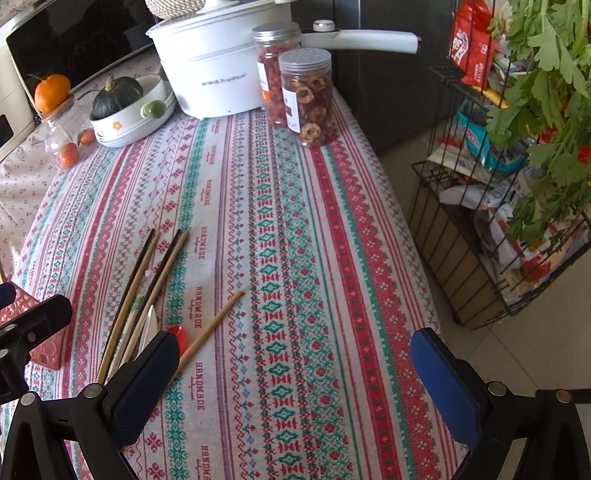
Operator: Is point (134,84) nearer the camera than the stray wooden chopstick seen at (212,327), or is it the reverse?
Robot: the stray wooden chopstick seen at (212,327)
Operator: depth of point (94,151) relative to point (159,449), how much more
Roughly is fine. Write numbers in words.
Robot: twenty-five centimetres
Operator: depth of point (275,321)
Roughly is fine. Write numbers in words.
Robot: twenty-two centimetres
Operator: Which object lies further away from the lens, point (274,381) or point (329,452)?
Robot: point (274,381)
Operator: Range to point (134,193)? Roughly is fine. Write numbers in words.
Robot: thirty-two centimetres
